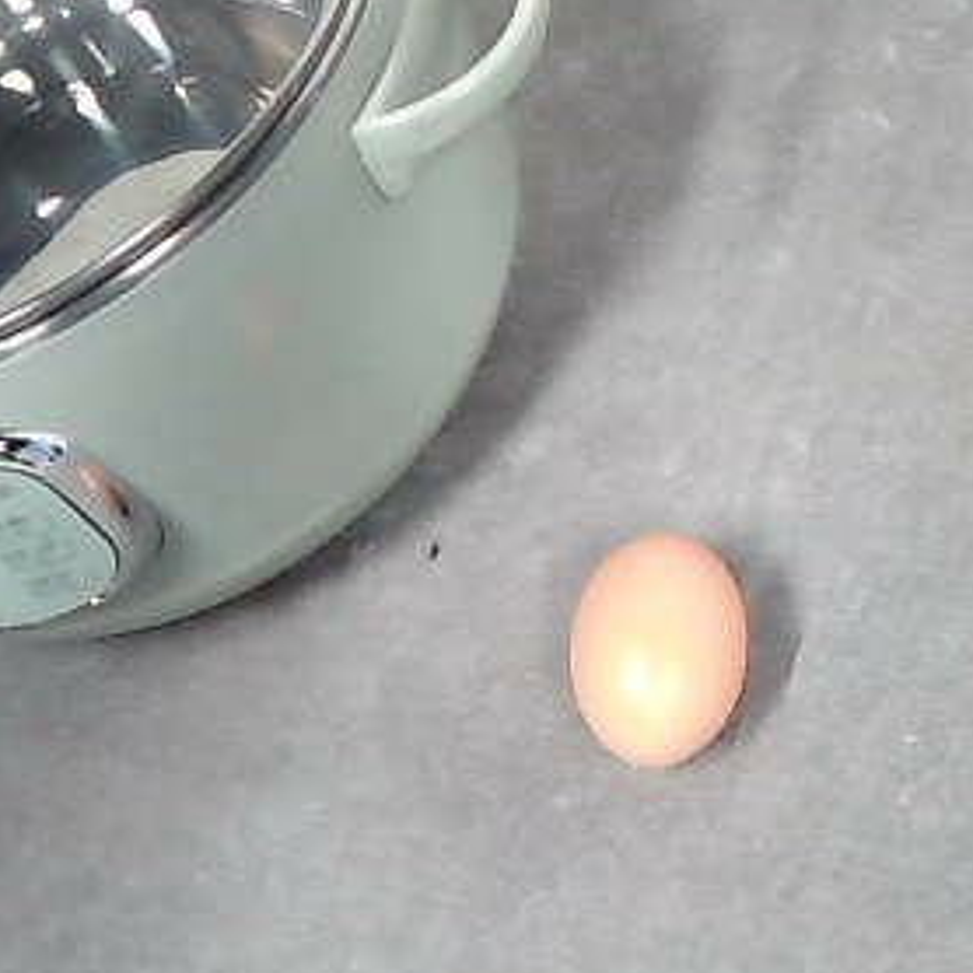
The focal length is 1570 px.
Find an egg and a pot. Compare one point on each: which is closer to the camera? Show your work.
Egg: at (656, 649), depth ≈ 36.9 cm
Pot: at (12, 197), depth ≈ 48.2 cm
Compare the depths: 36.9 < 48.2
Answer: egg
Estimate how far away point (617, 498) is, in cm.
43.1
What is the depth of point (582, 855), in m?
0.39
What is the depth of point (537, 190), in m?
0.49
